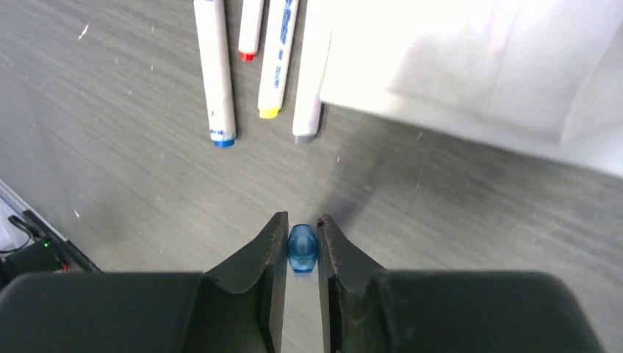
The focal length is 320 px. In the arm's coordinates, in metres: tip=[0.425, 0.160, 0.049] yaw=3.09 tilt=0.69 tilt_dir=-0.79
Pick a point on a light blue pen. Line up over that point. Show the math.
Light blue pen: pixel (302, 250)
Spot straight below the gripper: (336, 189)
Error right in the image ≈ 0.014 m, after correcting for the viewing angle (in raw pixels, the point is left of the landing spot)
Error up in the image ≈ 0.001 m
Image right, in the arm's axes = (cos(yaw), sin(yaw)) = (cos(3.09), sin(3.09)) = (-0.999, 0.052)
Image up, in the arm's axes = (-sin(yaw), cos(yaw)) = (-0.052, -0.999)
Move = error right × image right + error up × image up = 0.014 × (-0.999, 0.052) + 0.001 × (-0.052, -0.999) = (-0.014, 0.000) m
Target = tip + move = (0.425, 0.160) + (-0.014, 0.000) = (0.411, 0.160) m
Distance to move = √((-0.014)² + 0.000²) = 0.014 m
Lined up already (within 0.02 m)? 0.014 < 0.02, so yes
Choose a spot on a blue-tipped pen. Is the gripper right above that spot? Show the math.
Blue-tipped pen: pixel (214, 73)
Spot straight below the gripper: (336, 189)
Error right in the image ≈ -0.068 m
Error up in the image ≈ 0.060 m
Image right, in the arm's axes = (cos(yaw), sin(yaw)) = (cos(3.09), sin(3.09)) = (-0.999, 0.052)
Image up, in the arm's axes = (-sin(yaw), cos(yaw)) = (-0.052, -0.999)
Move = error right × image right + error up × image up = -0.068 × (-0.999, 0.052) + 0.060 × (-0.052, -0.999) = (0.065, -0.063) m
Target = tip + move = (0.425, 0.160) + (0.065, -0.063) = (0.490, 0.097) m
Distance to move = √(0.065² + (-0.063)²) = 0.091 m
Lined up (within 0.02 m)? 0.091 ≥ 0.02, so no
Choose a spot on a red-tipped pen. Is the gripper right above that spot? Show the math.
Red-tipped pen: pixel (249, 26)
Spot straight below the gripper: (336, 189)
Error right in the image ≈ -0.043 m
Error up in the image ≈ 0.083 m
Image right, in the arm's axes = (cos(yaw), sin(yaw)) = (cos(3.09), sin(3.09)) = (-0.999, 0.052)
Image up, in the arm's axes = (-sin(yaw), cos(yaw)) = (-0.052, -0.999)
Move = error right × image right + error up × image up = -0.043 × (-0.999, 0.052) + 0.083 × (-0.052, -0.999) = (0.039, -0.085) m
Target = tip + move = (0.425, 0.160) + (0.039, -0.085) = (0.464, 0.075) m
Distance to move = √(0.039² + (-0.085)²) = 0.094 m
Lined up (within 0.02 m)? 0.094 ≥ 0.02, so no
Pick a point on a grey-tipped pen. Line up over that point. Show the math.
Grey-tipped pen: pixel (310, 81)
Spot straight below the gripper: (336, 189)
Error right in the image ≈ -0.009 m
Error up in the image ≈ 0.060 m
Image right, in the arm's axes = (cos(yaw), sin(yaw)) = (cos(3.09), sin(3.09)) = (-0.999, 0.052)
Image up, in the arm's axes = (-sin(yaw), cos(yaw)) = (-0.052, -0.999)
Move = error right × image right + error up × image up = -0.009 × (-0.999, 0.052) + 0.060 × (-0.052, -0.999) = (0.006, -0.060) m
Target = tip + move = (0.425, 0.160) + (0.006, -0.060) = (0.431, 0.100) m
Distance to move = √(0.006² + (-0.060)²) = 0.060 m
Lined up already (within 0.02 m)? 0.060 ≥ 0.02, so no
